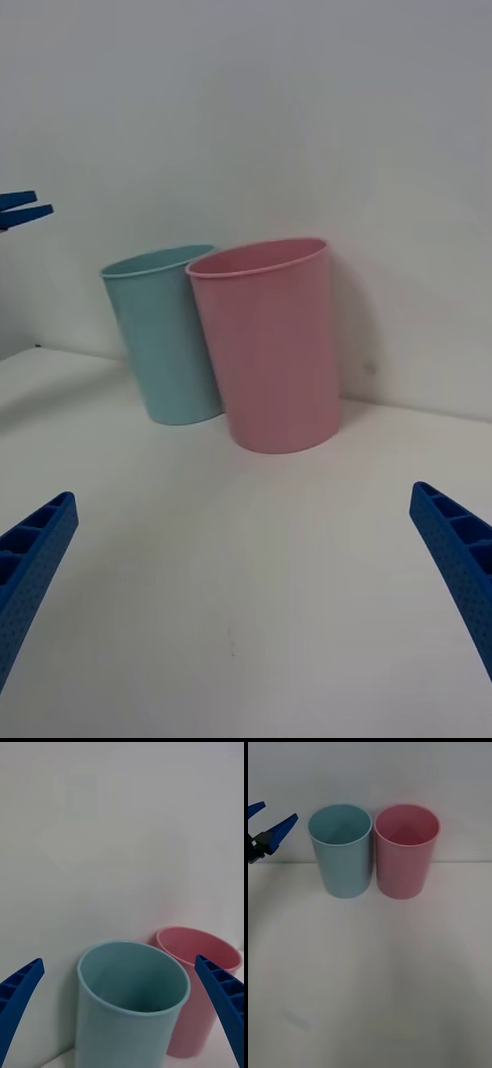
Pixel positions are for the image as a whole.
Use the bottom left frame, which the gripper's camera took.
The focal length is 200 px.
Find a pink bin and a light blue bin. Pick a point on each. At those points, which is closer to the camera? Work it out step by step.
Pink bin: pixel (193, 943), depth ≈ 47.5 cm
Light blue bin: pixel (126, 1037), depth ≈ 24.0 cm
Comparison: 24.0 < 47.5
Answer: light blue bin
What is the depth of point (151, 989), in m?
0.374
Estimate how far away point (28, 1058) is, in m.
0.337
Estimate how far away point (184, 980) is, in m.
0.293
